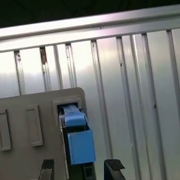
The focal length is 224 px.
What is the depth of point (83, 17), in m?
0.34
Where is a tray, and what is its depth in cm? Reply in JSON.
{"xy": [12, 115], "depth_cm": 33.2}
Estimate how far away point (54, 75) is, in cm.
34.2
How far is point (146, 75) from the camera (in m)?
0.35
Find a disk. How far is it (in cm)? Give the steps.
Pixel: (75, 140)
Opposite edges: (79, 131), (83, 164)
Apparent size = sqrt((83 - 79)^2 + (164 - 131)^2) = 33 px
True size ≈ 2.7 cm
Distance = focal length * true size / apparent size = 224 * 2.7 / 33 = 18.3 cm
